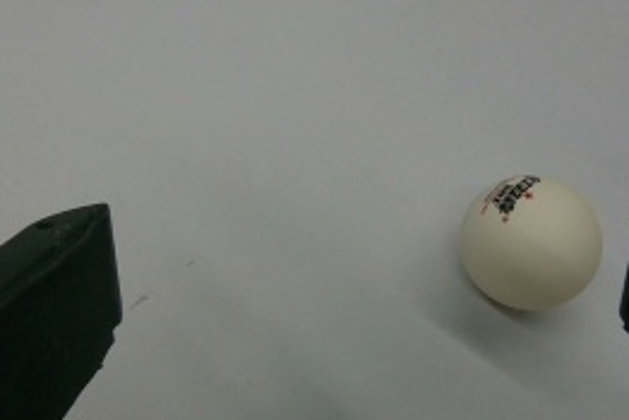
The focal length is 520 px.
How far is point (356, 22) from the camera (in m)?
0.243
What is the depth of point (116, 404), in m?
0.141
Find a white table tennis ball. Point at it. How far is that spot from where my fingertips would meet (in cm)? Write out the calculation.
Where the fingertips would meet: at (366, 221), depth: about 11.2 cm
White table tennis ball: at (529, 226), depth: about 14.0 cm
Forward = object depth - fingertip depth = 14.0 - 11.2 = 2.8 cm
Right of the fingertips: about 4.6 cm
Down from the fingertips: about 0.3 cm
Straight-line distance = sqrt(forward^2 + right^2 + down^2) = sqrt(2.8^2 + 4.6^2 + 0.3^2) = 5.4 cm
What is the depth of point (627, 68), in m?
0.238
